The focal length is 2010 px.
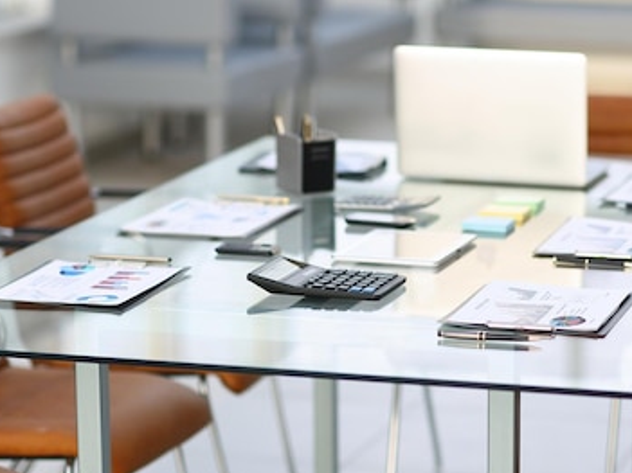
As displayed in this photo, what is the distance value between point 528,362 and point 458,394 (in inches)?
107

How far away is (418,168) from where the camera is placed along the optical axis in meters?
4.55

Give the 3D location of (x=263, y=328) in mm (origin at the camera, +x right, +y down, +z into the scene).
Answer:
(-84, 148, 3247)

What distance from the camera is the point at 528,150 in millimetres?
4382

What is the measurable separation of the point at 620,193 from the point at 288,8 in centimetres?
501

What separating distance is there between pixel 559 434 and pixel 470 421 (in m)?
0.27

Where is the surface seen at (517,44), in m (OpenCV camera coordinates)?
(1.13, -1.08, 11.28)

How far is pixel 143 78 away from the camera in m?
8.69

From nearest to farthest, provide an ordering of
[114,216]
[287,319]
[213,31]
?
[287,319] < [114,216] < [213,31]

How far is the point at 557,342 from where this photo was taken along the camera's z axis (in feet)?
10.3

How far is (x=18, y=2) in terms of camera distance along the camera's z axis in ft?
30.5

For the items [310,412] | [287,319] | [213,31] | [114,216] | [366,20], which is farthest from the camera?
[366,20]

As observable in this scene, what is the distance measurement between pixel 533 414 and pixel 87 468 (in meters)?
2.41

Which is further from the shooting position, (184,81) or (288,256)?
(184,81)

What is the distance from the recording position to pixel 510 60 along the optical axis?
4310mm

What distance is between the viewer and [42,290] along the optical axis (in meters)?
3.52

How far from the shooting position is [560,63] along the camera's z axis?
13.9 feet

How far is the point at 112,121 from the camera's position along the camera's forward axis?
9.94 m

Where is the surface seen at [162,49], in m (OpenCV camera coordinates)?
(-0.70, -0.86, 9.31)

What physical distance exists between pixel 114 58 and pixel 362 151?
4.33m

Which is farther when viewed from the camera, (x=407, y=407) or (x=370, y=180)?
(x=407, y=407)

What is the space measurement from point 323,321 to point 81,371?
1.31ft

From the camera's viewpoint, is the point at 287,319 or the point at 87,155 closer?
the point at 287,319
